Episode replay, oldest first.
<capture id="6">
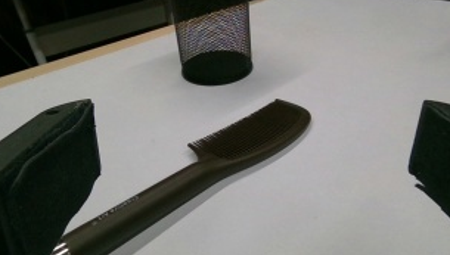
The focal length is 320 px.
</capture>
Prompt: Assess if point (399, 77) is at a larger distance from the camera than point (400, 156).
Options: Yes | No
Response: Yes

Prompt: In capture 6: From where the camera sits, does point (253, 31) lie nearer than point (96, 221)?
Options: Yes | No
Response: No

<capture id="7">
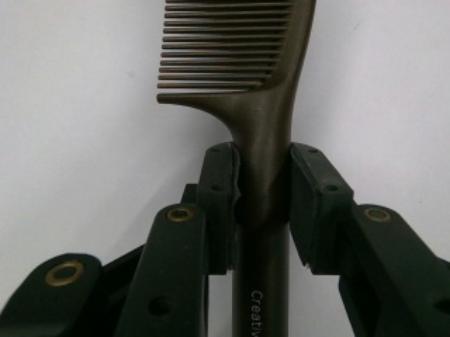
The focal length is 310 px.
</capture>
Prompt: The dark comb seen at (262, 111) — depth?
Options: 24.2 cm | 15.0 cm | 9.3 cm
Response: 9.3 cm

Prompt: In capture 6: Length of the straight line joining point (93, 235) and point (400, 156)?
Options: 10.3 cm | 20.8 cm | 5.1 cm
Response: 20.8 cm

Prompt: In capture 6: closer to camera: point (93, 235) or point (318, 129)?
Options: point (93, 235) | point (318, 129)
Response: point (93, 235)

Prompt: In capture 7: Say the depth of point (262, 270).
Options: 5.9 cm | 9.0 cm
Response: 9.0 cm

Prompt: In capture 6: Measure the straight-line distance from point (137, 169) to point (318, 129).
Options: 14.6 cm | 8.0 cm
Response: 14.6 cm

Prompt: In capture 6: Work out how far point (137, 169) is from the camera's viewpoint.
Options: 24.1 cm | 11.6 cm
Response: 24.1 cm

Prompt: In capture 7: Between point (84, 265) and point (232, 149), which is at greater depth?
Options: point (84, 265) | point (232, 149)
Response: point (232, 149)

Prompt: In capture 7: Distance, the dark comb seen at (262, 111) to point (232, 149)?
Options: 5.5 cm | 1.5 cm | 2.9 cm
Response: 1.5 cm

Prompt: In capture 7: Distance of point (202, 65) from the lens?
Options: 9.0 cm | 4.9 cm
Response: 9.0 cm

